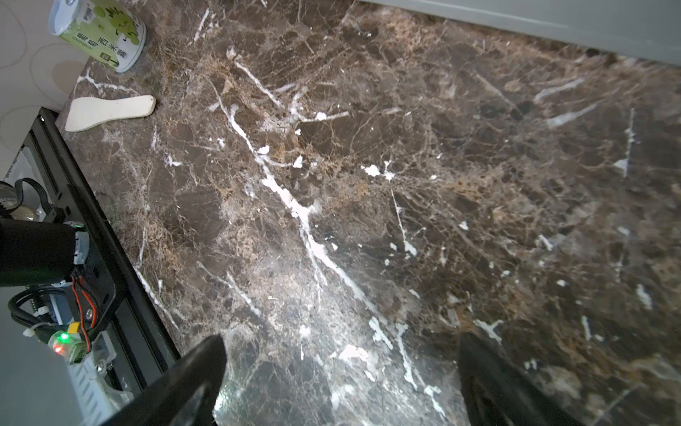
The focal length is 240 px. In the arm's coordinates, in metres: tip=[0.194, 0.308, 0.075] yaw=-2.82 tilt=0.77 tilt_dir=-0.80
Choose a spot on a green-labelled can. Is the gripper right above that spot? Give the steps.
Green-labelled can: at (98, 25)
Where the gripper would land: (376, 315)
Offset right in the picture ≈ -0.307 m
Offset up in the picture ≈ 0.287 m
Picture right, in the arm's axes = (cos(yaw), sin(yaw)) = (cos(-2.82), sin(-2.82)) = (-0.949, -0.316)
Picture up, in the arm's axes = (-sin(yaw), cos(yaw)) = (0.316, -0.949)
Move = offset right × picture right + offset up × picture up = -0.307 × (-0.949, -0.316) + 0.287 × (0.316, -0.949) = (0.382, -0.175) m
New position = tip + move = (0.194, 0.308) + (0.382, -0.175) = (0.576, 0.133) m
Length of the move = √(0.382² + (-0.175)²) = 0.420 m
Lined up (within 0.02 m)? 0.420 ≥ 0.02, so no
